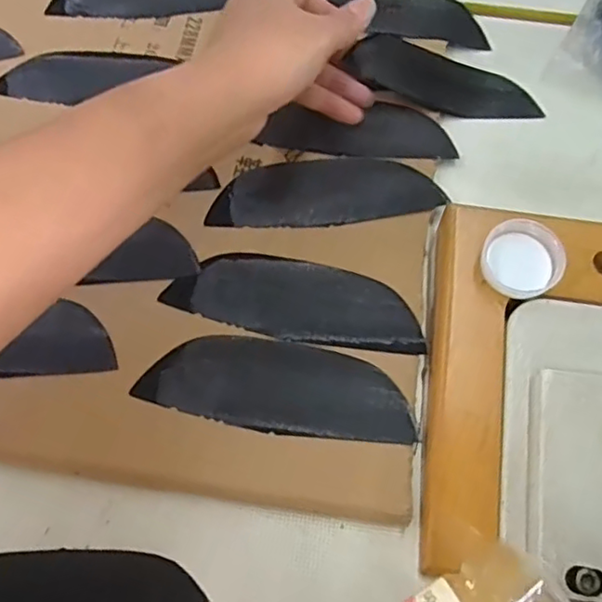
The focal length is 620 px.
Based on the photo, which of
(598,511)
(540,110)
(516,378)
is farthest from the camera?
(540,110)

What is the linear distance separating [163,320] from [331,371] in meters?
0.09

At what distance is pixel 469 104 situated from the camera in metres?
0.41

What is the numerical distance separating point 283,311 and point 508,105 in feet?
0.70

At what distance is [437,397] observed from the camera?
1.006 feet

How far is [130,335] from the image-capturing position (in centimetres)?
31.8

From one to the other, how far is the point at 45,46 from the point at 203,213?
0.18 m

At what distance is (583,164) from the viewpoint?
1.288 ft

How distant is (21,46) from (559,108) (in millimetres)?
358

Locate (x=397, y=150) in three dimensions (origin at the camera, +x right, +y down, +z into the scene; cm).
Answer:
(6.0, -9.4, 38.4)

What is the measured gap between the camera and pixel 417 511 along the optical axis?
294 millimetres

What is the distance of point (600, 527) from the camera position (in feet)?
0.90

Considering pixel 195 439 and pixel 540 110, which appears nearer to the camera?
pixel 195 439

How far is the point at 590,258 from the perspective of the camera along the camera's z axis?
33.2 cm

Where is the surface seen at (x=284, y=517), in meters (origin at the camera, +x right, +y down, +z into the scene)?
(-0.008, 0.103, 0.294)

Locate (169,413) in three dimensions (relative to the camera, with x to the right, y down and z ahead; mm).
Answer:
(-64, 55, 302)

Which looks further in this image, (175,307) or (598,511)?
(175,307)

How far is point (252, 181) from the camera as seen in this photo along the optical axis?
36.6 centimetres

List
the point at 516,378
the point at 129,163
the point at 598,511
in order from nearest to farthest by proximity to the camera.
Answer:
the point at 129,163
the point at 598,511
the point at 516,378

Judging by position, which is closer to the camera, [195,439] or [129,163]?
[129,163]

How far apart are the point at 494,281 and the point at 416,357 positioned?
2.21 inches

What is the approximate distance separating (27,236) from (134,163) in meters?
0.05

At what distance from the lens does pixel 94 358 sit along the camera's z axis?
312mm
